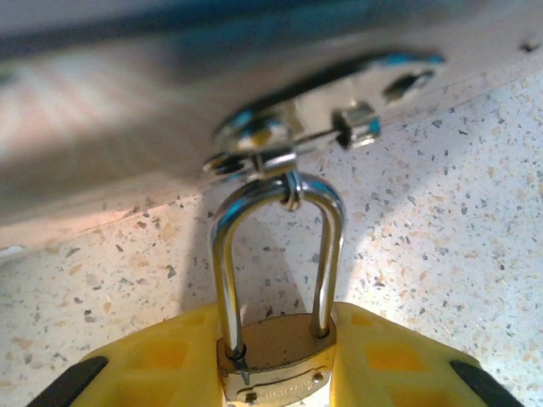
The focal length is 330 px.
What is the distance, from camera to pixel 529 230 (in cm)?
13.2

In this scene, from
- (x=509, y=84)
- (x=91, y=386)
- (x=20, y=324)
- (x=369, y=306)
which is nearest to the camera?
(x=91, y=386)

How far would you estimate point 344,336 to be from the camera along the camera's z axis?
73 millimetres

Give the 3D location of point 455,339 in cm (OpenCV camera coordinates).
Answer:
(6.6, 4.9, 11.8)

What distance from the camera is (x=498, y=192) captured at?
13.0 cm

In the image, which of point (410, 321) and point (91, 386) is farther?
point (410, 321)

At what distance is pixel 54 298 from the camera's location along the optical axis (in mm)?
88

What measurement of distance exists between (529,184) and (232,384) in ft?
0.455

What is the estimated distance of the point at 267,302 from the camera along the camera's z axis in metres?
0.103

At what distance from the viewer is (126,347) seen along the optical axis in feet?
0.220

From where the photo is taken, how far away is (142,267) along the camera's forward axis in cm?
9.5

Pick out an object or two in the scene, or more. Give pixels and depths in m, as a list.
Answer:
- brass padlock [277, 351]: 0.079 m

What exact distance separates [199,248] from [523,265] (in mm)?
126

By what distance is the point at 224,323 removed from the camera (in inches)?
2.87

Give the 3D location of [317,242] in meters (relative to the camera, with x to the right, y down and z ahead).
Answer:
(0.015, 0.013, 0.109)

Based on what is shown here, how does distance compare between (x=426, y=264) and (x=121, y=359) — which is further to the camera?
(x=426, y=264)

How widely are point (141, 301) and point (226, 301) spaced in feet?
0.121
